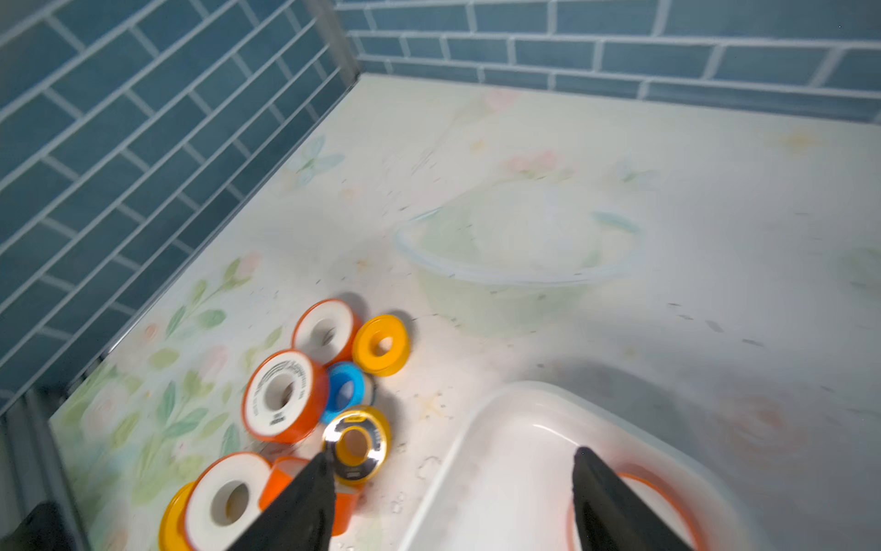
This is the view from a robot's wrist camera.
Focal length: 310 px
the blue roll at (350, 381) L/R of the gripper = left
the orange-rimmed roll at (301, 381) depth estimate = 0.280 m
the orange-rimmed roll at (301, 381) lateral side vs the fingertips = left
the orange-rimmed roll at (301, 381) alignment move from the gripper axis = 0.132 m to the left, then 0.110 m down
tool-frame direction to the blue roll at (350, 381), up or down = down
